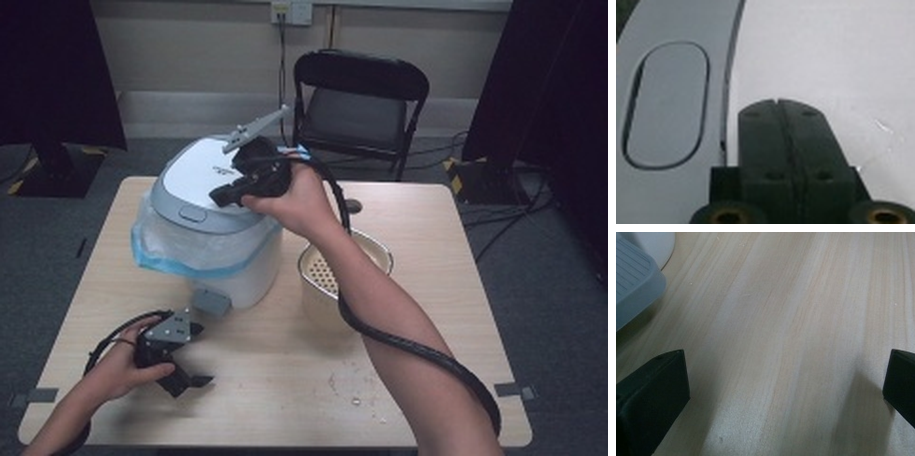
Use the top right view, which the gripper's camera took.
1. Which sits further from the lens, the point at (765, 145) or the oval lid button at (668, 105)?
the oval lid button at (668, 105)
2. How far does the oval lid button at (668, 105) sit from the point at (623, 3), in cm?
141.1 cm
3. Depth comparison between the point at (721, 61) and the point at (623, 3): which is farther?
the point at (623, 3)
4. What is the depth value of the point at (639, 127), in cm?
12.3 cm
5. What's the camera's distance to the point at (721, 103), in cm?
12.4 cm
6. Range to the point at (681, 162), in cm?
11.6 cm
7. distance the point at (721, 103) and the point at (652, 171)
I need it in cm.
2.5 cm
